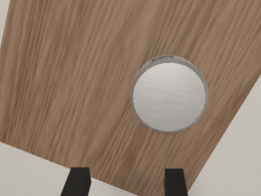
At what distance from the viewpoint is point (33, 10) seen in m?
0.260

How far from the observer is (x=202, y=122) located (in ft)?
0.912

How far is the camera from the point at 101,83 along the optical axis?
0.909ft

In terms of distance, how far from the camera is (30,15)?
262 mm

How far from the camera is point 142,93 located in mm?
239

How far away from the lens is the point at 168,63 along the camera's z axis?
22.6cm

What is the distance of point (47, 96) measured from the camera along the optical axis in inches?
11.44

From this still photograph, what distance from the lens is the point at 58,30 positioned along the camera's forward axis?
26.3 centimetres

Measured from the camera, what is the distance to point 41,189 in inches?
13.32
